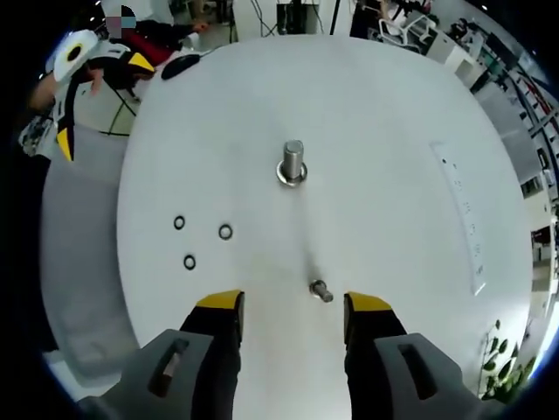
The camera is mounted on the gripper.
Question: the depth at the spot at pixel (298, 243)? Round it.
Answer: I'd say 21 cm.

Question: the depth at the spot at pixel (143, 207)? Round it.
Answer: I'd say 22 cm.

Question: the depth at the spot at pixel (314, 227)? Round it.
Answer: I'd say 21 cm.

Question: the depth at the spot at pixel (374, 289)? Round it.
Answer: I'd say 19 cm.

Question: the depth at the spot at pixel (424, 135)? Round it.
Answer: I'd say 25 cm.

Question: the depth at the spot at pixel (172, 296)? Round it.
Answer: I'd say 19 cm.

